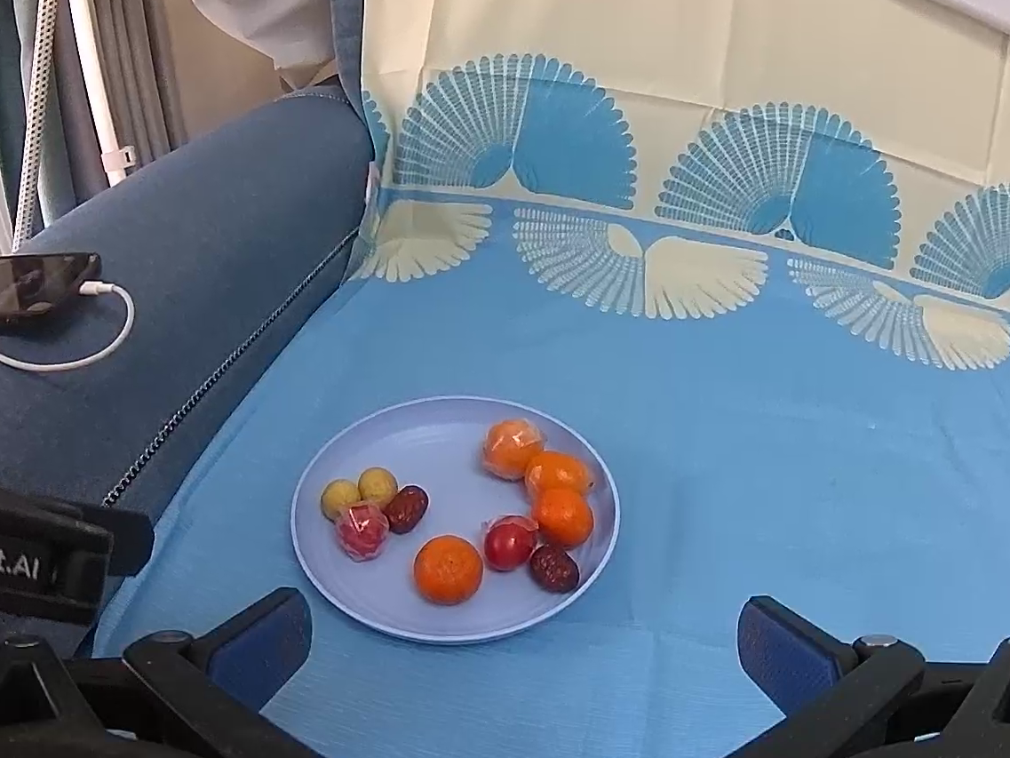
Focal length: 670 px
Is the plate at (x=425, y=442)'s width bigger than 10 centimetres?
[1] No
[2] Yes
[2]
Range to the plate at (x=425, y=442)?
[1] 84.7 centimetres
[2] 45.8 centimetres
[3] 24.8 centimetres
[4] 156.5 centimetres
[2]
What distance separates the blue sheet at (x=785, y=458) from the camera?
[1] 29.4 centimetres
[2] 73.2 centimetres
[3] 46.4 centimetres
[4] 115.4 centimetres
[3]
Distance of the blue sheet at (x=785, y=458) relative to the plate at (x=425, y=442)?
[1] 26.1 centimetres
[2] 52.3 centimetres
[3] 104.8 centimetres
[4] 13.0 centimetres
[1]
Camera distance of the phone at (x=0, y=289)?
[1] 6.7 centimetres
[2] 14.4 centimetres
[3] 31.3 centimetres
[3]
